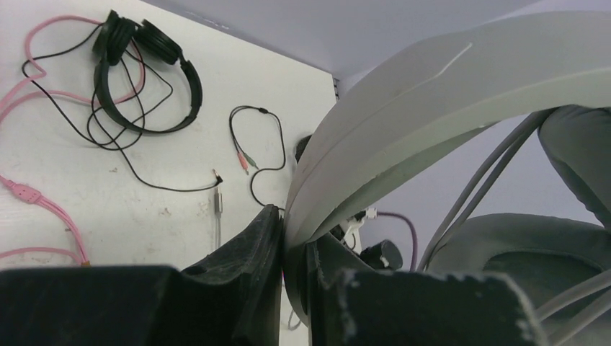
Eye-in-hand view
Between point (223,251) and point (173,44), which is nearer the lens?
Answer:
point (223,251)
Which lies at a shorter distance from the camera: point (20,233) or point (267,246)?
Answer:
point (267,246)
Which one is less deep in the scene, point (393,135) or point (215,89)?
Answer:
point (393,135)
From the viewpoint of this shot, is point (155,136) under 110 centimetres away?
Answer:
yes
